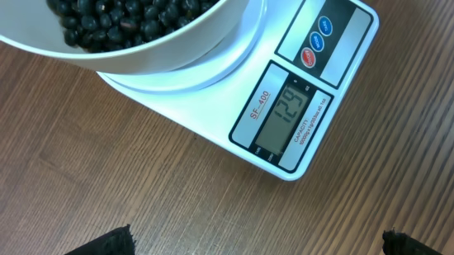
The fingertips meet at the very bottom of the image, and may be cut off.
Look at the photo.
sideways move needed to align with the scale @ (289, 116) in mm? right by 19 mm
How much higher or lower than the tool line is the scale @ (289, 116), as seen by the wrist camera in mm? up by 6 mm
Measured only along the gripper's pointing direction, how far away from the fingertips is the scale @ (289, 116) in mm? roughly 120 mm
